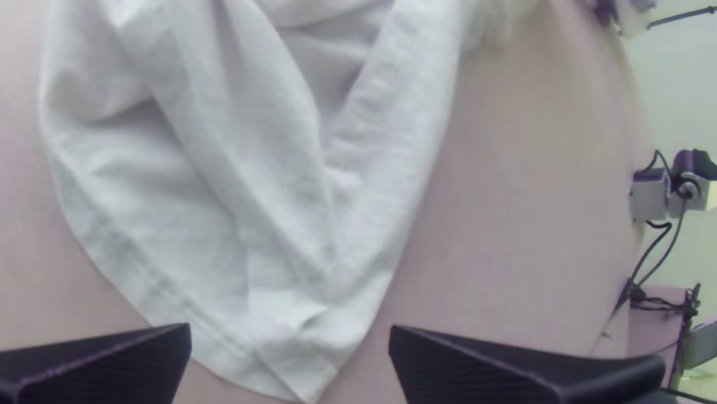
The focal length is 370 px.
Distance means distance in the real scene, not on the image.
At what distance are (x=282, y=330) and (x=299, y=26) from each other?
5.62 inches

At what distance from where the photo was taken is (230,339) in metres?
0.140

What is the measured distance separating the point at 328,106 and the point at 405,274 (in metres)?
0.093

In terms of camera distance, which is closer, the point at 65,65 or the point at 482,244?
the point at 65,65

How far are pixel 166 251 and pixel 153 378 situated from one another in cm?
6.7

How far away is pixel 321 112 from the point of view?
0.552ft

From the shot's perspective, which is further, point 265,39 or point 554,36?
point 554,36

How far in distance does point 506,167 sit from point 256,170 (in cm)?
17.9

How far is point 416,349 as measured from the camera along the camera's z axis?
9.5cm

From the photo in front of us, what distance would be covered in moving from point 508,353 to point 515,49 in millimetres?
284

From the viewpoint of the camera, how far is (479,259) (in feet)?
0.731

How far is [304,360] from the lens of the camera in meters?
0.155

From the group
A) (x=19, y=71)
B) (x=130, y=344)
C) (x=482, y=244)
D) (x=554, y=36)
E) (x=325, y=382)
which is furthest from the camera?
(x=554, y=36)

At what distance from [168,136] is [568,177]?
0.321 meters

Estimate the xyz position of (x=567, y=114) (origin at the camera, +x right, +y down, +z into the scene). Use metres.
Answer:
(0.211, -0.090, 0.317)

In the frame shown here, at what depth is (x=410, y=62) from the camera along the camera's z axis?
17.1 centimetres

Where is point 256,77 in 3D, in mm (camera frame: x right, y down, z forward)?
(-41, -53, 143)

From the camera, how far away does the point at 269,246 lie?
0.483 feet

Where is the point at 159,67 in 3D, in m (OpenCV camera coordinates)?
(-0.079, -0.058, 0.129)

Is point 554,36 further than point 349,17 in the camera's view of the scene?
Yes

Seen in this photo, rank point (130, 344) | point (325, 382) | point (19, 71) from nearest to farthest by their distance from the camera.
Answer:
point (130, 344)
point (19, 71)
point (325, 382)

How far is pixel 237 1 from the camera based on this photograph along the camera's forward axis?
13.9 cm

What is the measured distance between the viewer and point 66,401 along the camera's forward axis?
40 mm
